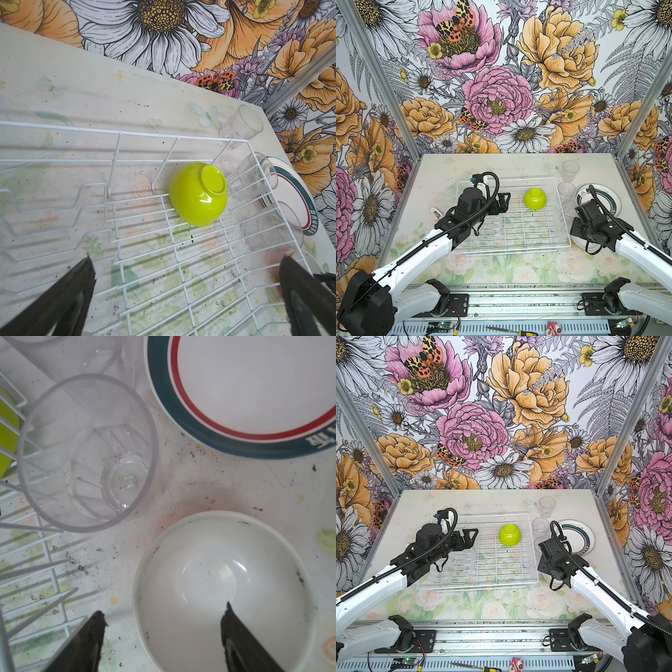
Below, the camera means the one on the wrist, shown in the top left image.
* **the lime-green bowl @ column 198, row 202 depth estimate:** 29.1 centimetres.
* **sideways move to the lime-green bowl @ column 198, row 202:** Right by 1.8 centimetres.
